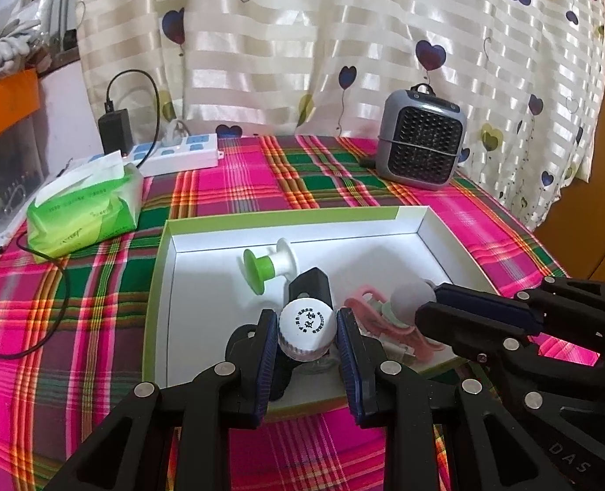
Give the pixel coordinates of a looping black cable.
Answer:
(8, 344)

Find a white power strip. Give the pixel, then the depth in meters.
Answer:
(179, 154), 0.319 meters

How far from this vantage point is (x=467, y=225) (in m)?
0.302

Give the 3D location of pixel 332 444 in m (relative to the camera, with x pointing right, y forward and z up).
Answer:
(0.017, 0.119, -0.111)

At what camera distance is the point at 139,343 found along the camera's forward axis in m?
0.151

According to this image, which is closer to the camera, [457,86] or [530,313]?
[530,313]

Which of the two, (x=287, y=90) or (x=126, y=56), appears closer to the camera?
(x=126, y=56)

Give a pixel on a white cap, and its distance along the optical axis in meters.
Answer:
[307, 327], 0.115 meters

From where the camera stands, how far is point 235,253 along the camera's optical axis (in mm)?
220

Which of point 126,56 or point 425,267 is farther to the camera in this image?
point 126,56

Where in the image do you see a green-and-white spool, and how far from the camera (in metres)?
(269, 263), 0.183 metres

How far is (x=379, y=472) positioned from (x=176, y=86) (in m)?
0.508

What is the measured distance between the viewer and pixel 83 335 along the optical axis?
0.470 ft

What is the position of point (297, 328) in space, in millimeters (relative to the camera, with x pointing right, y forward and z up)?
(-2, 115, -36)

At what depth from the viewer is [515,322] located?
91mm

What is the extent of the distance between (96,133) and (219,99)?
0.238 metres

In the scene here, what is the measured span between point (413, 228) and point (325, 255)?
0.336ft

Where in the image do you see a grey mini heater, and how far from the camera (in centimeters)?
(422, 147), 31.3 centimeters

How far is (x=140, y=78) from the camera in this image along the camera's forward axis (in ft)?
0.986

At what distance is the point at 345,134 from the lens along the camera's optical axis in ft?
1.601

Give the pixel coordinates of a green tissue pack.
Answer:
[85,213]

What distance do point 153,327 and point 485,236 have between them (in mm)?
362

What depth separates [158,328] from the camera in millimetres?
143
